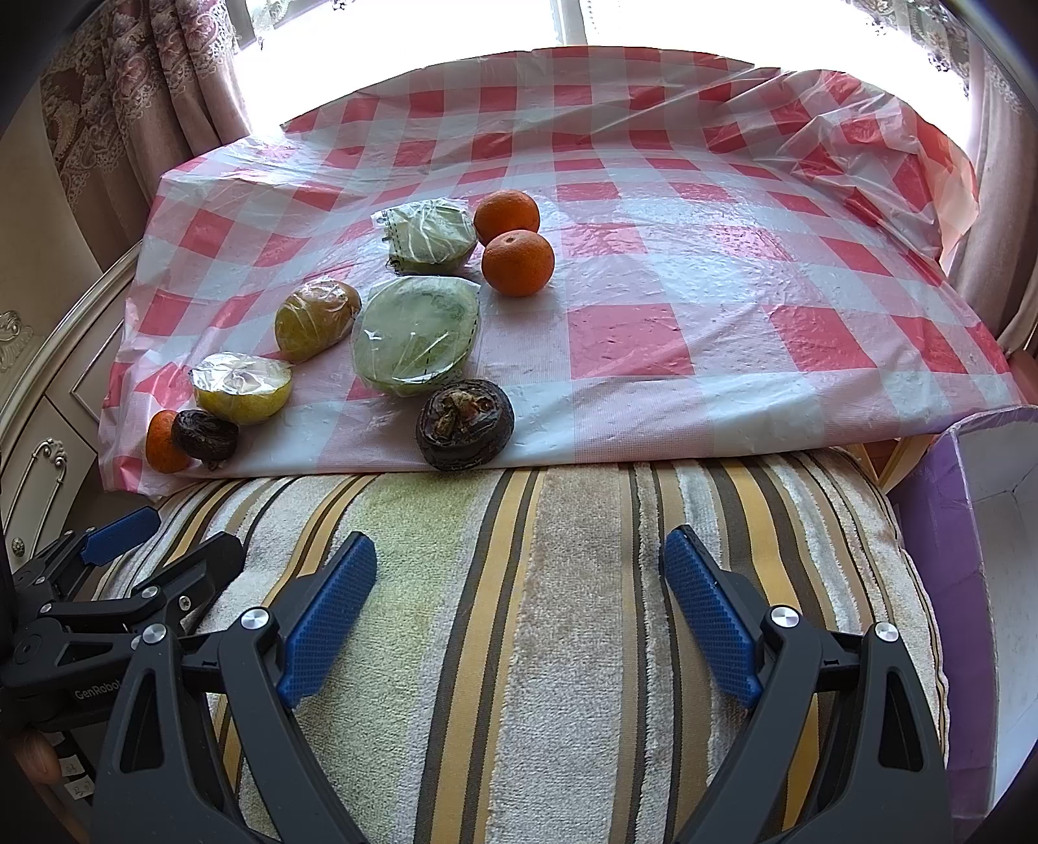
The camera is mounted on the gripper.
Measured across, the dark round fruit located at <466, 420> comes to 0.04m.
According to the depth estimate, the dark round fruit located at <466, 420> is 0.15m from the camera.
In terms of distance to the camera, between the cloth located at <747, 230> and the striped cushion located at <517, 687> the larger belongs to the cloth.
